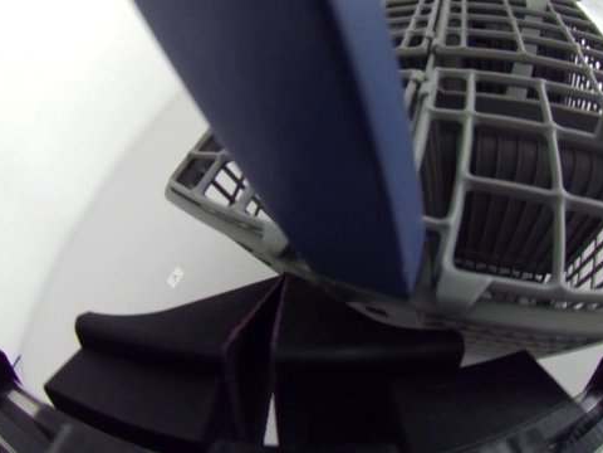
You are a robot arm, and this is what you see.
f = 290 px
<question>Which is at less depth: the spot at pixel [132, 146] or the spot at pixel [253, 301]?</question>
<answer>spot at pixel [253, 301]</answer>
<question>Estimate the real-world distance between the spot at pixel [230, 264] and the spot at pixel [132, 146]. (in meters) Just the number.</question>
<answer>0.448</answer>
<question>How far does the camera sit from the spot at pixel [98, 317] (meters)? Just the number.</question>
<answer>0.041</answer>
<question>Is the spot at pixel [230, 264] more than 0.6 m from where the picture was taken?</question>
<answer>no</answer>
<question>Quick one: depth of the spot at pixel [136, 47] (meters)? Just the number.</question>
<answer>0.419</answer>
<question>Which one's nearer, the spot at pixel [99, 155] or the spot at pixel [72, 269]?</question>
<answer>spot at pixel [72, 269]</answer>
